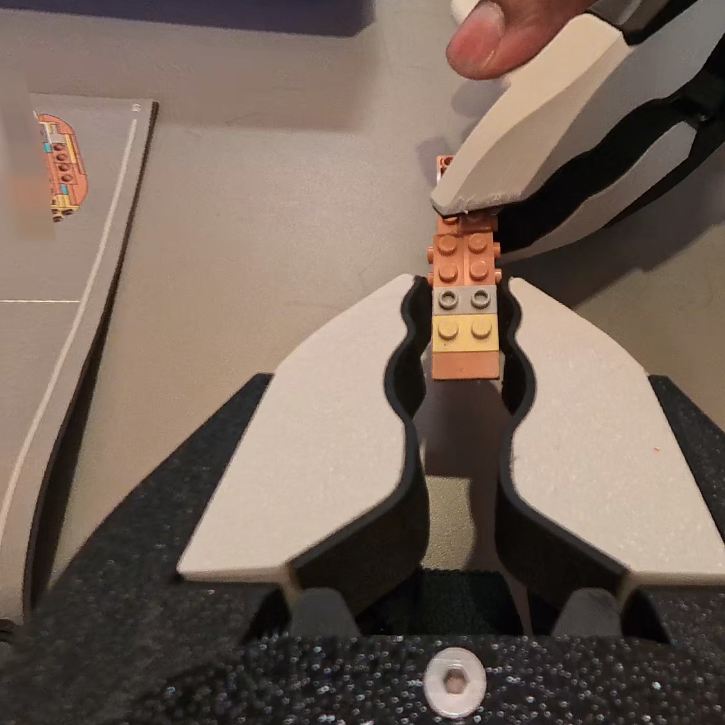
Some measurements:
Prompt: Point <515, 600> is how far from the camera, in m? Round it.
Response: roughly 0.15 meters

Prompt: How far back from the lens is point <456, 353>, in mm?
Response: roughly 125 millimeters

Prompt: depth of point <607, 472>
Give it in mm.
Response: roughly 70 millimeters

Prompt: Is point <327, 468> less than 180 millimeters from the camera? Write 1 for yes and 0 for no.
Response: 1

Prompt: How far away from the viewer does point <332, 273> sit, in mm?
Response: roughly 197 millimeters

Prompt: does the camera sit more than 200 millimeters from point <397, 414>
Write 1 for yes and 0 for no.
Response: 0

